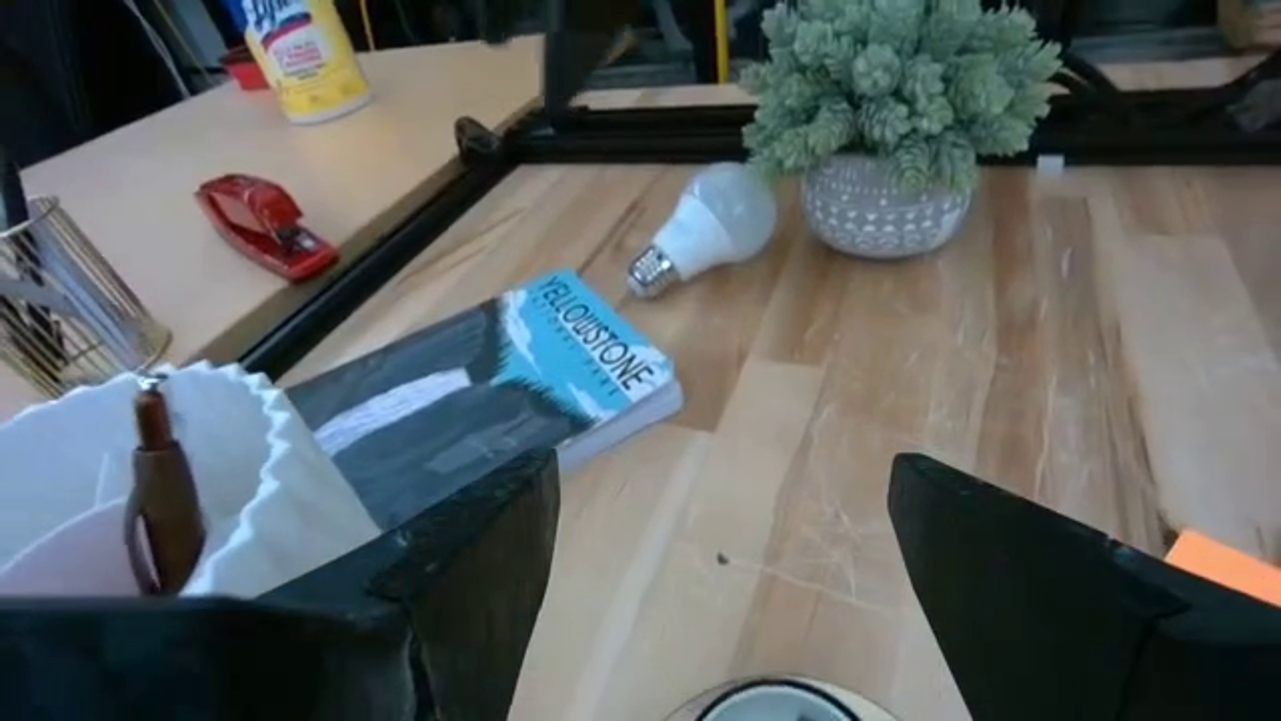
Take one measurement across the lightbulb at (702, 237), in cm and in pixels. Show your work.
Physical size: about 4.5 cm
Edge pixels: (672, 216), (736, 261)
Size in the image = sqrt((736 - 672)^2 + (261 - 216)^2) = 78 px
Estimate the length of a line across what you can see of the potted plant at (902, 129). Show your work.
Physical size: about 13.6 cm
Edge pixels: (745, 129), (1031, 129)
Size in the image = 1031 - 745 = 286 px
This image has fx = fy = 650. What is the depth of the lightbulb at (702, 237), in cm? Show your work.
Distance = focal length * physical size / size in the image = 650 * 4.5 / 78 = 37.5 cm
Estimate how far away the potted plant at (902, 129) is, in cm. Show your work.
Distance = focal length * physical size / size in the image = 650 * 13.6 / 286 = 30.9 cm
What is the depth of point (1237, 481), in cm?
22.7
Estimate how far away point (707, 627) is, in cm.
22.2
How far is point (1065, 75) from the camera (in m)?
0.421
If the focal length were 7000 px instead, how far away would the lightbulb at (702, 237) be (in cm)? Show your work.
Distance = focal length * physical size / size in the image = 7000 * 4.5 / 78 = 403.8 cm
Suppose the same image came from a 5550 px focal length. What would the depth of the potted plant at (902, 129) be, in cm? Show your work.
Distance = focal length * physical size / size in the image = 5550 * 13.6 / 286 = 263.9 cm
